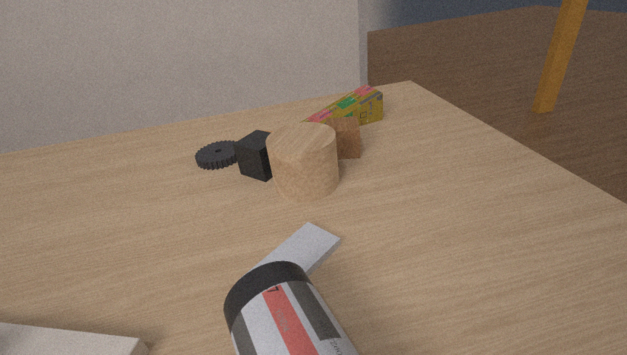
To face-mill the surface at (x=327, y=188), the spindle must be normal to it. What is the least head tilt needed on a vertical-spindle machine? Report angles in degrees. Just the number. 90
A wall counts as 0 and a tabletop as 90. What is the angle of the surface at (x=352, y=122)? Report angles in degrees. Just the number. 90
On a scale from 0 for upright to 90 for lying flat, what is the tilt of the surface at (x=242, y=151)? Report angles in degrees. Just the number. 0
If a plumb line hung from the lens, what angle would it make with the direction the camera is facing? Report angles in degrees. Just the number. 57
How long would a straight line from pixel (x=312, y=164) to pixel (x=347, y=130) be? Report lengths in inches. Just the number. 3
